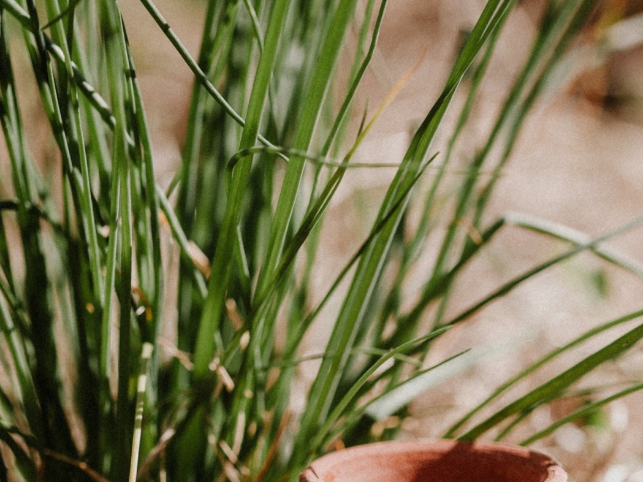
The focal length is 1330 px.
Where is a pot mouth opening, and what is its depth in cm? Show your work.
Location: (433, 475)
Edges: (304, 475), (566, 475)
Size in pixels = 566 - 304 = 262 px
Actual size: about 9.0 cm
Depth = focal length * actual size / size in pixels = 1330 * 9.0 / 262 = 45.7 cm
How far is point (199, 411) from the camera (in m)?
0.454
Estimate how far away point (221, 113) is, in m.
0.467
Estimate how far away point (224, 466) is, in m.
0.465
